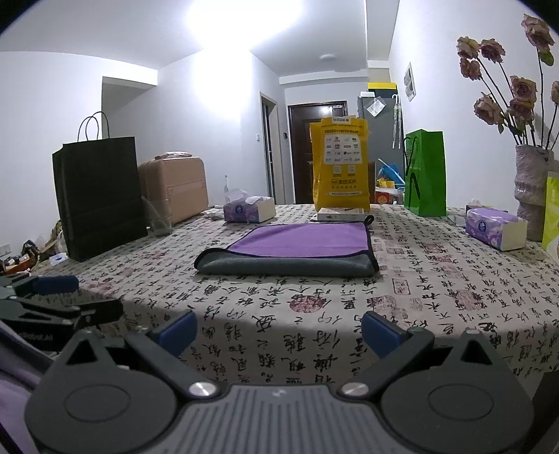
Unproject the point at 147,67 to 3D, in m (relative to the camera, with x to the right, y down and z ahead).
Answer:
(-1.984, -2.737, 2.757)

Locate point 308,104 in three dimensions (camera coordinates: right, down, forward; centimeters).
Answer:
(53.6, -289.3, 452.0)

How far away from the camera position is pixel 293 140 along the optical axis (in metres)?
4.880

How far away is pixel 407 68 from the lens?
73.54 inches

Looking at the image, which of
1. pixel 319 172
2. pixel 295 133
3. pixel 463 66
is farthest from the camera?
pixel 295 133

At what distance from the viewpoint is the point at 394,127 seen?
2812mm

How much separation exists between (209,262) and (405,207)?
723 mm

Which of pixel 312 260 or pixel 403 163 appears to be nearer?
pixel 312 260

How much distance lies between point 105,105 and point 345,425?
192.58 inches

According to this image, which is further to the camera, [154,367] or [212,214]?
[212,214]

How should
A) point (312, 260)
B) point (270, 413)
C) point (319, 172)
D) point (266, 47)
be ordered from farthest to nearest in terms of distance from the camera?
point (266, 47)
point (319, 172)
point (312, 260)
point (270, 413)

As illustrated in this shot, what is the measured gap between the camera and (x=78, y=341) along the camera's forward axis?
0.209ft

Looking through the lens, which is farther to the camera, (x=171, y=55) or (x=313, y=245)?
(x=171, y=55)

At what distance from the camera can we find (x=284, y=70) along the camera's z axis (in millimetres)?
3908

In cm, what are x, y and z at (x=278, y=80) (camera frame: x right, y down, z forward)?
(-4.0, -330.9, 424.7)

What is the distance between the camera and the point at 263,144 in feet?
12.135

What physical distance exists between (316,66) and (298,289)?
4.793m

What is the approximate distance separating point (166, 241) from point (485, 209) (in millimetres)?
813

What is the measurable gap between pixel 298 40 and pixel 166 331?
13.065ft

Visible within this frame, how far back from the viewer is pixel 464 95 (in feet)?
2.911

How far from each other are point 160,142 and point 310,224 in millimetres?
3528

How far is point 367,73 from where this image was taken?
381.1 cm

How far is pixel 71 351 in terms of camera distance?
59mm
